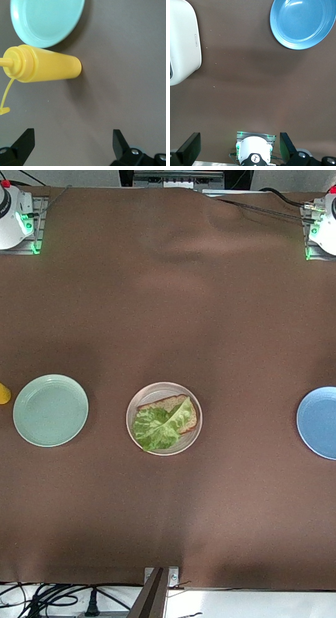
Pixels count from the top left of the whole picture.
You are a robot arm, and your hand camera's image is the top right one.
1. What distance is the white toaster near (179, 38) from the camera at in centimetres? Digits only.
32.7
2. How big is the depth gap between the blue plate near (303, 22) and pixel (186, 143) in centimetres? Digits only.
31.2
3. Tell me the distance from the camera to pixel (279, 33). Answer in centimetres. Digits only.
44.3
4. From where the camera stands, is pixel (295, 82) or pixel (233, 28) closer?
pixel (233, 28)
5. Where along the depth axis is pixel (326, 113), counting from the camera in centimetres? Digits only.
60.2
6. Distance of pixel (278, 99) from the lens in centimetres? Digits only.
57.3
